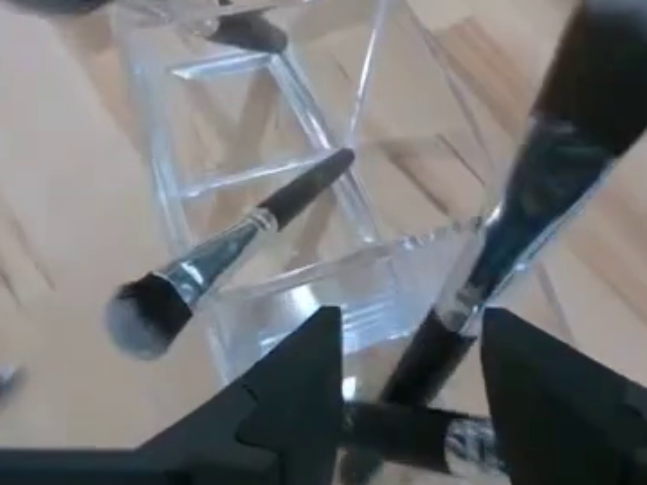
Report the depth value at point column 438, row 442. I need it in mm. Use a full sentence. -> Seen from the camera, point column 438, row 442 lies at a depth of 111 millimetres.
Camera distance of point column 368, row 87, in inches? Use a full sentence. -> Measured from the camera, point column 368, row 87 is 9.1 inches away.
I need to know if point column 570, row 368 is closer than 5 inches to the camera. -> Yes
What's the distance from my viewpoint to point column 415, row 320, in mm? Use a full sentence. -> Measured from the camera, point column 415, row 320 is 192 millimetres away.
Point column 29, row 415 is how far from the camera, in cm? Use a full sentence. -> Seen from the camera, point column 29, row 415 lies at a depth of 16.9 centimetres.
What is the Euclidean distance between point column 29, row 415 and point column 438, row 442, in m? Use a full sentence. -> In the real scene, point column 29, row 415 and point column 438, row 442 are separated by 0.120 metres, point to point.
